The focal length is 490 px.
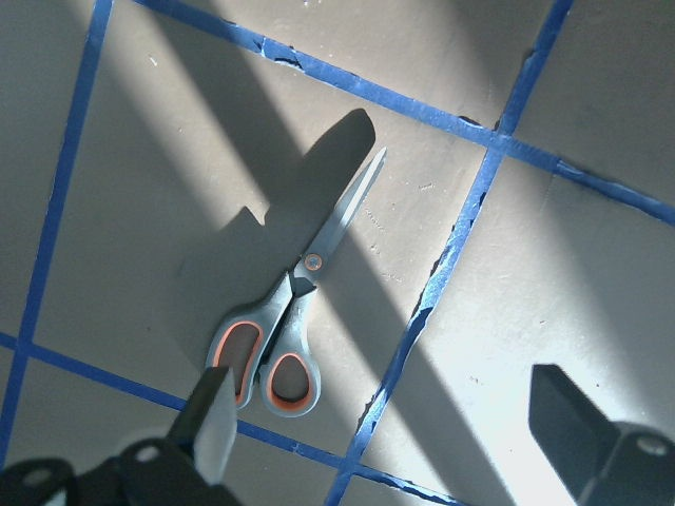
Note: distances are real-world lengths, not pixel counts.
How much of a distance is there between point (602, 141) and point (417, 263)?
0.414 ft

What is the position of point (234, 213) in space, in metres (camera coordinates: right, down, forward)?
(-0.068, -0.023, 0.297)

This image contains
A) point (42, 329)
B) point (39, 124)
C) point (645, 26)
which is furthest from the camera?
point (42, 329)

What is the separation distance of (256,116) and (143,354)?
0.558ft

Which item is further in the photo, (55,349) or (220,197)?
(55,349)

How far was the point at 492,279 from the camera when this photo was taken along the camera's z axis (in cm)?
30.2

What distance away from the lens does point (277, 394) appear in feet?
1.025

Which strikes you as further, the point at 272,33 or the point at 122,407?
the point at 122,407

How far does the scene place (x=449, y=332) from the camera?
31.0 centimetres

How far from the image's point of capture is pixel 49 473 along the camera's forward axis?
0.298ft

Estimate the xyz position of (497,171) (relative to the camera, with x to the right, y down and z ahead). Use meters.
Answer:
(0.087, -0.047, 0.286)

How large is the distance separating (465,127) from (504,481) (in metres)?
0.237

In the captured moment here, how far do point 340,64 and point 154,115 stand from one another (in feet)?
0.365

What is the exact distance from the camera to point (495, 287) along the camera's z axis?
11.91 inches

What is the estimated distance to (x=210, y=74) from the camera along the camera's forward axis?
279mm

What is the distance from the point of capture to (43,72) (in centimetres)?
28.3

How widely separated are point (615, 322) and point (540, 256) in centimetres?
6.5

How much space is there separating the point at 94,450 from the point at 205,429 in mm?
287

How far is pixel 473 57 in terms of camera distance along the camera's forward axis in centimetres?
27.2

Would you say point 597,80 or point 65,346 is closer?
point 597,80

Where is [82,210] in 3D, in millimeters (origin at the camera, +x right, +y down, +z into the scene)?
(-161, -25, 300)

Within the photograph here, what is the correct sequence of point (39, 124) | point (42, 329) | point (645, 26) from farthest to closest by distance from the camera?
1. point (42, 329)
2. point (39, 124)
3. point (645, 26)

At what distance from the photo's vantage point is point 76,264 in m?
0.308
